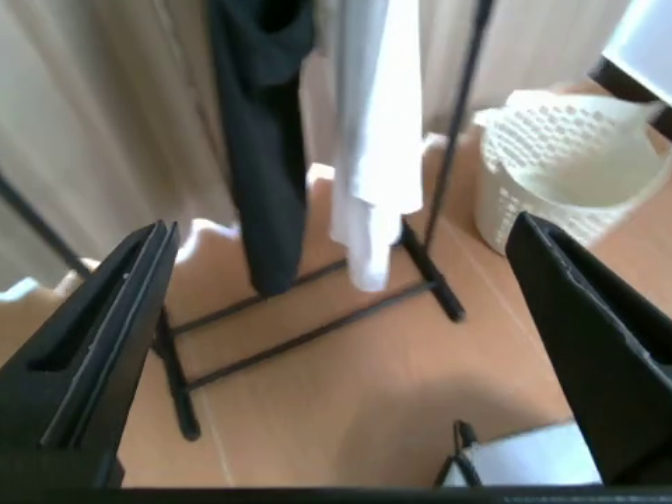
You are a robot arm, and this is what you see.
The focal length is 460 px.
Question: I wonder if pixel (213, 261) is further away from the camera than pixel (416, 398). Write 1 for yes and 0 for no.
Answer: 1

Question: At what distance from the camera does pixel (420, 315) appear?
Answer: about 118.0 cm

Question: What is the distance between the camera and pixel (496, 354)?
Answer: about 111.9 cm

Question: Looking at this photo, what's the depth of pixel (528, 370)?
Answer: about 110.0 cm

